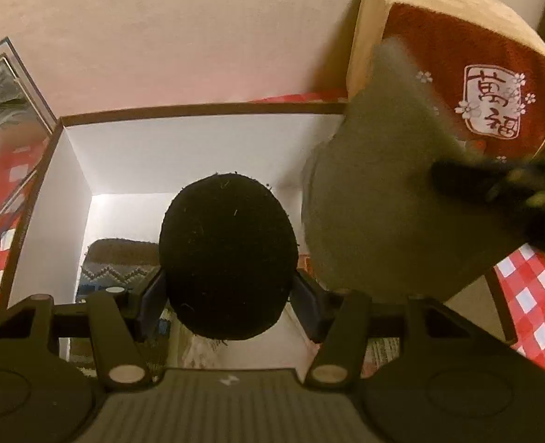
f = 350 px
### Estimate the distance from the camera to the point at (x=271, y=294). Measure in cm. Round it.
The camera is separated from the point at (x=271, y=294) by 14cm.

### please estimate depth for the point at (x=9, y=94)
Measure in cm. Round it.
The depth of the point at (x=9, y=94) is 28cm.

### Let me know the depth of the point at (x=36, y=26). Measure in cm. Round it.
The point at (x=36, y=26) sits 29cm from the camera.

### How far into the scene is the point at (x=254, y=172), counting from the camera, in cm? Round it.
The distance from the camera to the point at (x=254, y=172) is 36cm.

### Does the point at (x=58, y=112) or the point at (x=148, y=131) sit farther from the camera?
Between the point at (x=58, y=112) and the point at (x=148, y=131), the one lying at greater depth is the point at (x=58, y=112).

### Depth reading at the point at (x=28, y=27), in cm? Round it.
From where the picture was taken, the point at (x=28, y=27) is about 28cm away.

